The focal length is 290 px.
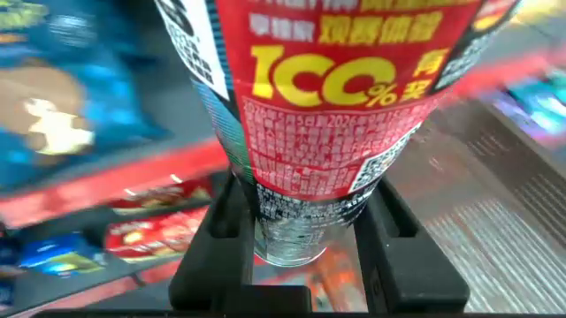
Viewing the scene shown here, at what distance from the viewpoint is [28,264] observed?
0.56 meters

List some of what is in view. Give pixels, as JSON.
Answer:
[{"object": "red-label can", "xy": [327, 88]}]
